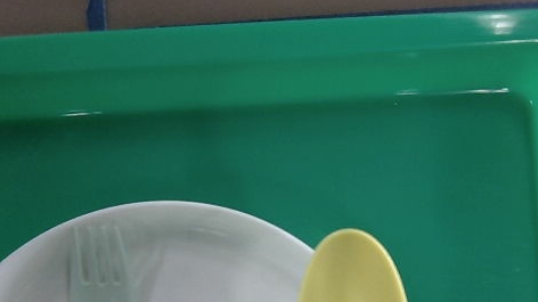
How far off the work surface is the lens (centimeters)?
Roughly 23.1 cm
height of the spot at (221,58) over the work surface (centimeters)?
Roughly 3.3 cm
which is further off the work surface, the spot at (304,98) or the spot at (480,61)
The spot at (480,61)
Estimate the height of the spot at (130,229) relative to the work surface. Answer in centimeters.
Roughly 1.5 cm
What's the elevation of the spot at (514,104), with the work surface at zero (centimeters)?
Roughly 0.0 cm
